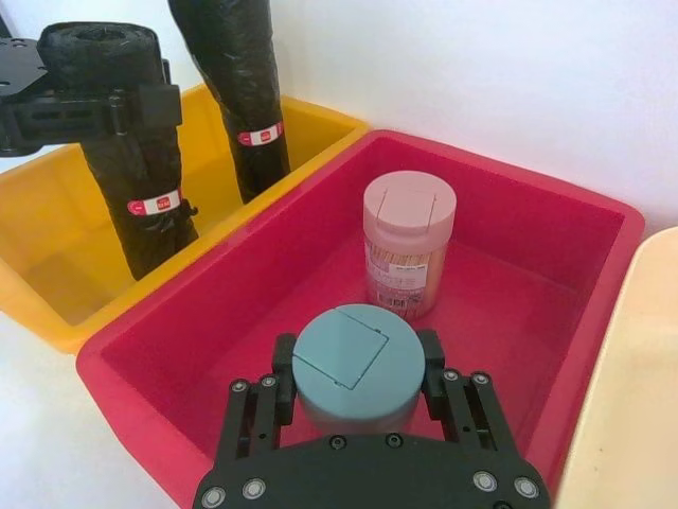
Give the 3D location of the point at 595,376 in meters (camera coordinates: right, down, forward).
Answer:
(0.092, 0.044, 0.149)

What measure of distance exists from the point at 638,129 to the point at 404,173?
12.4 centimetres

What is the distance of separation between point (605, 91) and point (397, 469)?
222 mm

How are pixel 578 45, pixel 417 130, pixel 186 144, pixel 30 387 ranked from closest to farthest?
1. pixel 578 45
2. pixel 30 387
3. pixel 417 130
4. pixel 186 144

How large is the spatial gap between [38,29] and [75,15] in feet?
0.419

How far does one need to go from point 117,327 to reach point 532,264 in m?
0.251

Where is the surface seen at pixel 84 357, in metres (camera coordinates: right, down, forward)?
(-0.108, 0.043, 0.174)

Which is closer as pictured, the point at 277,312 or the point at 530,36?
the point at 530,36

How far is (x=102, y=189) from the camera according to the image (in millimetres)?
226

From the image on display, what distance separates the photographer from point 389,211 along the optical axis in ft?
0.711

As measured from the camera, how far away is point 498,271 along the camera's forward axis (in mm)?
289

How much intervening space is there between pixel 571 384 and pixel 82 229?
34.7 centimetres

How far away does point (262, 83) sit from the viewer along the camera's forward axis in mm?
267

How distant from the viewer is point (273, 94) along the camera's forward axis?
0.281 meters

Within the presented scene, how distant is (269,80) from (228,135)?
2.03 inches

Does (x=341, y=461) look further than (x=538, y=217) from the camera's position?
No

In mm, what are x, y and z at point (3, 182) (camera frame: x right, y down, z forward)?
(-228, -49, 279)

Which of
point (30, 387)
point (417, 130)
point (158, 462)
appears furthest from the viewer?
point (417, 130)

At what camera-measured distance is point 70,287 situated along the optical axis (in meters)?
0.298

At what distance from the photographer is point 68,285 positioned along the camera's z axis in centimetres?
29.9

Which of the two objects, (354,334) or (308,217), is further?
(308,217)

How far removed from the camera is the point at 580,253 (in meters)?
0.257

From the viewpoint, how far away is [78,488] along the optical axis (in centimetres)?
20.8
